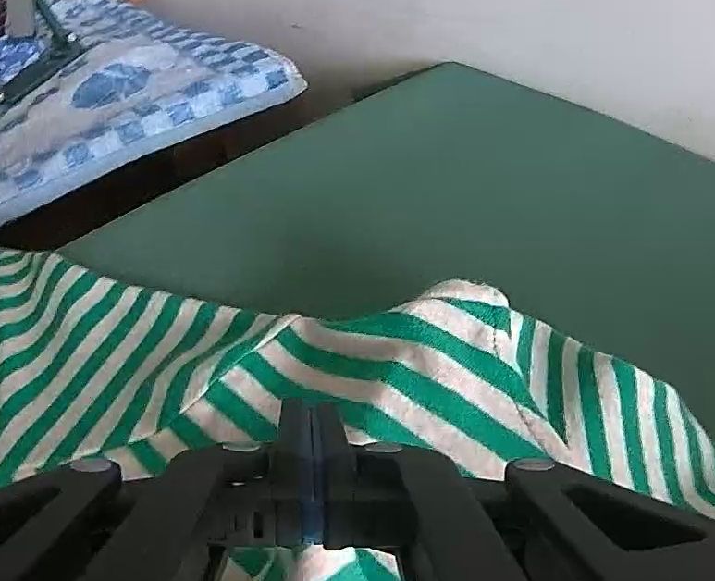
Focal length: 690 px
**Question:** Say the depth of the blue patterned cover near (45, 133). Reply in plain English.
**Answer:** It's 20.6 inches away.

**Question:** Looking at this photo, what's the depth of the striped shirt near (119, 364)? Reply in plain English.
**Answer:** Roughly 11.2 inches from the viewpoint.

**Question:** Which sits closer to the camera, the spot at pixel (411, 500) or the table near (582, 235), in this frame? Reply in plain English.
**Answer:** The spot at pixel (411, 500).

**Question:** Given 12 inches, is the spot at pixel (119, 142) nearer the camera than that? (yes/no)
**Answer:** no

